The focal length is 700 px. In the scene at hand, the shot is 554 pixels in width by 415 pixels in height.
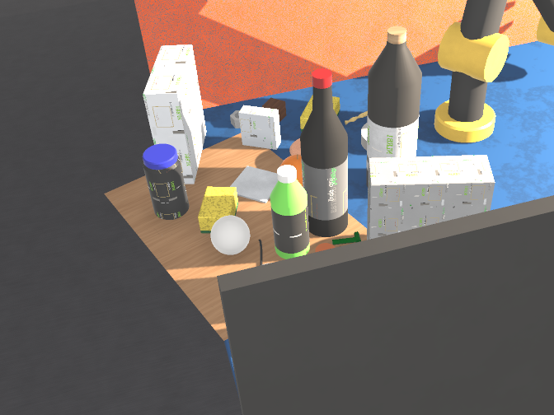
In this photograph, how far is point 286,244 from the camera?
1.157 m

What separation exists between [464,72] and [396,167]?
415 mm

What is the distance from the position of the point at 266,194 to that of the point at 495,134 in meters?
0.483

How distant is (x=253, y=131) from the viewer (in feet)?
4.604

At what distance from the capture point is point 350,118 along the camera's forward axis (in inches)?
57.83

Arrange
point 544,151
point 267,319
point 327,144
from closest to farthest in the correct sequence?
1. point 267,319
2. point 327,144
3. point 544,151

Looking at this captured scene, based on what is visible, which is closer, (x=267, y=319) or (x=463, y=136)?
(x=267, y=319)

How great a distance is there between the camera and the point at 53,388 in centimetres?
187.8

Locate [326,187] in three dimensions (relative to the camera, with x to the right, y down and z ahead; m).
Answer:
(0.081, -0.033, 1.140)

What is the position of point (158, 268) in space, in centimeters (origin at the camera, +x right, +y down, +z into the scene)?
(-37.0, 19.2, 219.1)

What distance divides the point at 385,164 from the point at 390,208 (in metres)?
0.064

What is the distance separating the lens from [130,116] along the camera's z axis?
9.392 feet

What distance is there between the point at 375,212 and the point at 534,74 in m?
0.770

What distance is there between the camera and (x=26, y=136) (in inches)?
110.50

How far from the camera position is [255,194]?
1309 mm

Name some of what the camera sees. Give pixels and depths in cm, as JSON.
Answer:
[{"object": "bottle", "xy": [289, 215], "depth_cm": 111.2}, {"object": "tile", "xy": [255, 184], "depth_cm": 133.2}, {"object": "jar", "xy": [165, 181], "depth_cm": 121.1}]

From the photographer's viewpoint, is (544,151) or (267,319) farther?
(544,151)

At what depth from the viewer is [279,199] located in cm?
110.3
